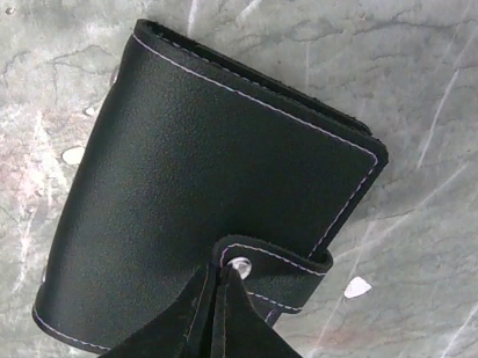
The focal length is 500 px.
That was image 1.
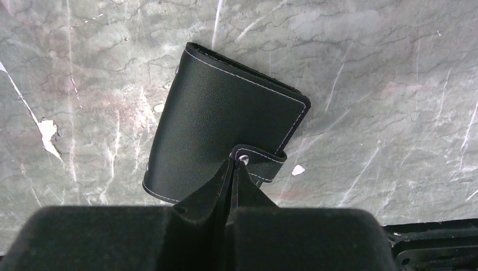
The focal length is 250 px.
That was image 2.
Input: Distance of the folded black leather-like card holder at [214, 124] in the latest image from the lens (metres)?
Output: 0.143
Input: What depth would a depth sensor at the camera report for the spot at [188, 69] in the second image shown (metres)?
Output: 0.129
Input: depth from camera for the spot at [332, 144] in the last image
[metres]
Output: 0.171
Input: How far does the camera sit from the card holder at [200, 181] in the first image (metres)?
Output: 0.140
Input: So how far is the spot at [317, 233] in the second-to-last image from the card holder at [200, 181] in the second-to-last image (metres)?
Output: 0.038
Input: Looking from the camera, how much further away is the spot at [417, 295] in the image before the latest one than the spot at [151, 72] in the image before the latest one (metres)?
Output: 0.054
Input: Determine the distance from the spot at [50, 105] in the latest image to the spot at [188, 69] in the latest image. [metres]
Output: 0.098
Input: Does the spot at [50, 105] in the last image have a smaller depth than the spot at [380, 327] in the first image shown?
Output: yes
